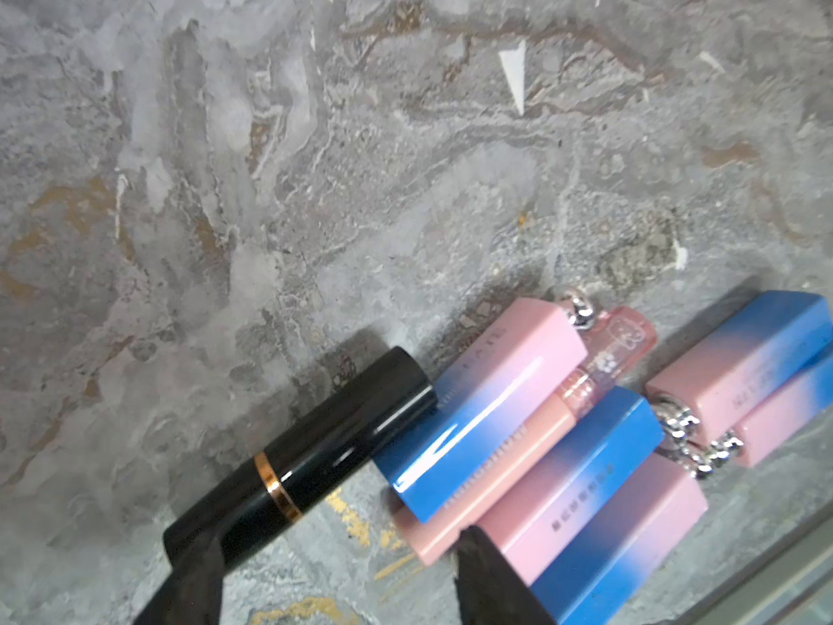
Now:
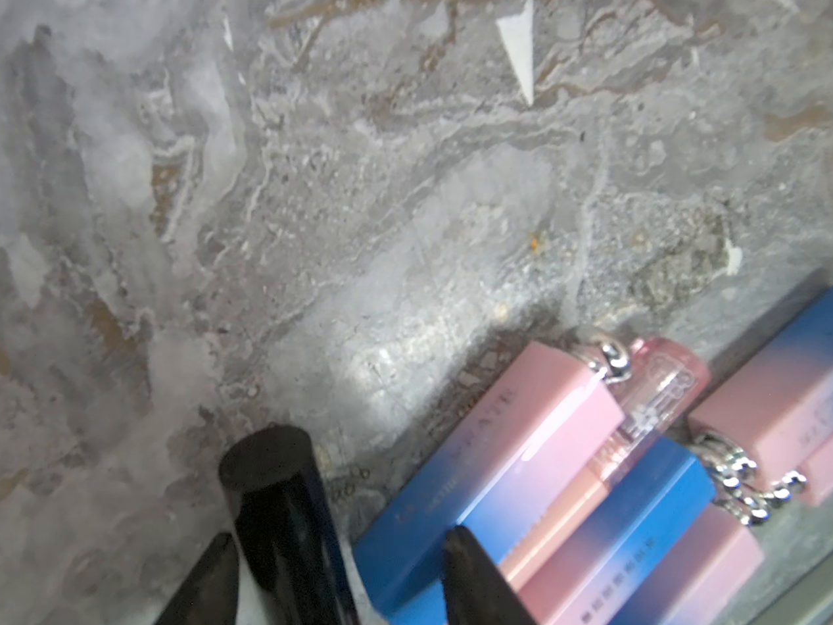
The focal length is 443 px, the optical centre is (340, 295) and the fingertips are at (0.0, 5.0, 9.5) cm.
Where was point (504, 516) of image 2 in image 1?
[489, 423]
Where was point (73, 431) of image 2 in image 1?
[170, 312]
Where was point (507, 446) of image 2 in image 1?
[494, 367]
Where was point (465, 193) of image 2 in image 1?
[471, 174]
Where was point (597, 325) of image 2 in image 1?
[570, 287]
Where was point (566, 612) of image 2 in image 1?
[539, 518]
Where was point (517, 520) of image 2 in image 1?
[498, 427]
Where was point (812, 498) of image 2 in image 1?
[748, 460]
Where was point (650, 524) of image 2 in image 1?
[609, 453]
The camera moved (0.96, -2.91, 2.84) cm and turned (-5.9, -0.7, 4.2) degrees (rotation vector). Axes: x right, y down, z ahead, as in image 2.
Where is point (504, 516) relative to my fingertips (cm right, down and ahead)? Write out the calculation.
Match in image 1: (489, 423)
Lens distortion: small
With the camera's turn undone = (489, 423) rotated by (5.9, 0.7, -4.2) degrees = (499, 364)
Disparity in y = 364 - 516 = -152 px
Pixels from centre = 364 - 295 = 69 px
Depth = (focal length * move down - pixels from centre * move ahead) / disparity = (443 * (-2.91) - 69 * 2.84) / (-152) = (-1289.13 - 195.96) / (-152) = -1485.09 / (-152) = 9.8 cm
Right of the camera ~ 3.7 cm
Down from the camera ~ 4.6 cm
Offset = (right, down, depth) - fingertips = (3.7, 4.6, 9.8) - (0.0, 5.0, 9.5) = (3.7, -0.4, 0.3) cm
Between the fingers? maybe
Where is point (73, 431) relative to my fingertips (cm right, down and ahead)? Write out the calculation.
Match in image 1: (170, 312)
Lens distortion: small
With the camera's turn undone = (170, 312) rotated by (5.9, 0.7, -4.2) degrees = (176, 279)
Disparity in y = 279 - 431 = -152 px
Pixels from centre = 279 - 295 = -16 px
Depth = (focal length * move down - pixels from centre * move ahead) / disparity = (443 * (-2.91) - (-16) * 2.84) / (-152) = (-1289.13 - (-45.44)) / (-152) = -1243.69 / (-152) = 8.2 cm
Right of the camera ~ -4.9 cm
Down from the camera ~ 2.3 cm
Offset = (right, down, depth) - fingertips = (-4.9, 2.3, 8.2) - (0.0, 5.0, 9.5) = (-4.9, -2.7, -1.3) cm
Between the fingers? no
